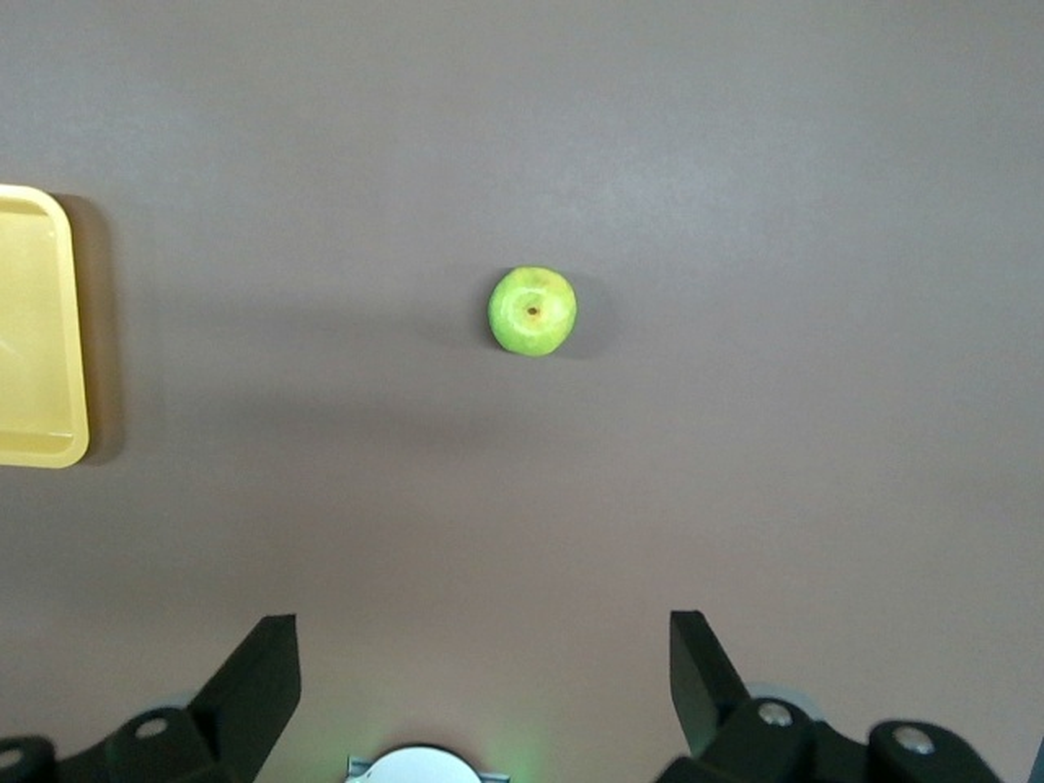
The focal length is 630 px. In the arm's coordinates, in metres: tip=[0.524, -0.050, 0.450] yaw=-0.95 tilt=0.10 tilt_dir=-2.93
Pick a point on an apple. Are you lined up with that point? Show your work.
Apple: at (530, 310)
Where the gripper would land: (527, 360)
Error right in the image ≈ 0.005 m
Error up in the image ≈ 0.052 m
Image right, in the arm's axes = (cos(yaw), sin(yaw)) = (cos(-0.95), sin(-0.95)) = (0.582, -0.813)
Image up, in the arm's axes = (-sin(yaw), cos(yaw)) = (0.813, 0.582)
Move = error right × image right + error up × image up = 0.005 × (0.582, -0.813) + 0.052 × (0.813, 0.582) = (0.045, 0.026) m
Target = tip + move = (0.524, -0.050) + (0.045, 0.026) = (0.569, -0.024) m
Length of the move = √(0.045² + 0.026²) = 0.052 m
Lined up (within 0.02 m)? 0.052 ≥ 0.02, so no
